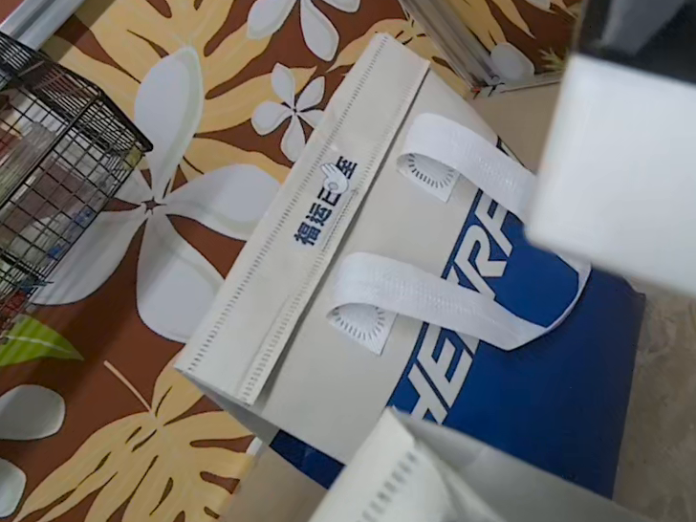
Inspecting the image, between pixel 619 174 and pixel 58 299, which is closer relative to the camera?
pixel 619 174

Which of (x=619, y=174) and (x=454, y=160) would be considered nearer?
(x=619, y=174)

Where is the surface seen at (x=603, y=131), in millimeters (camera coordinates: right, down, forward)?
(26, -13, 62)

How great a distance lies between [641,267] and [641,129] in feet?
0.046

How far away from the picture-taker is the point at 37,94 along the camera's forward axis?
0.575m

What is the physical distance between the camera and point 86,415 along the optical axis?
653 millimetres

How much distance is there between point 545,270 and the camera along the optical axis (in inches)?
13.26

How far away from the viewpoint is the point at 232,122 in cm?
69.4

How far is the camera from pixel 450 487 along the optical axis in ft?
0.315

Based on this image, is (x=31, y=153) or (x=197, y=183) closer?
(x=31, y=153)

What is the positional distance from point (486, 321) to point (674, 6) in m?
0.253

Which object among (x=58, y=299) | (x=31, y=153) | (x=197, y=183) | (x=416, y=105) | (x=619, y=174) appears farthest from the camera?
(x=197, y=183)

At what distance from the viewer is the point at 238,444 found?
2.386 feet

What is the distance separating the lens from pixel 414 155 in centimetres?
31.6

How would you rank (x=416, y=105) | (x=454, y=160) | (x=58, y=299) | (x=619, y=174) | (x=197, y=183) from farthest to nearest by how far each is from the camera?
(x=197, y=183) → (x=58, y=299) → (x=416, y=105) → (x=454, y=160) → (x=619, y=174)

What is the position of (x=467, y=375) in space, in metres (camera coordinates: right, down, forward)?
(0.059, 0.050, 0.308)

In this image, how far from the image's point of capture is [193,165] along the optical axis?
679mm

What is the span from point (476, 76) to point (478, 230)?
1.828 feet

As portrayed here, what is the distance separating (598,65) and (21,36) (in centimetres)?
60.5

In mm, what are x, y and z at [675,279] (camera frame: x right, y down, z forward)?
(35, 2, 63)

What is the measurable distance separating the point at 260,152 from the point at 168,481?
1.054 feet

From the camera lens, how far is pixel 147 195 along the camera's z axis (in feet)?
2.166
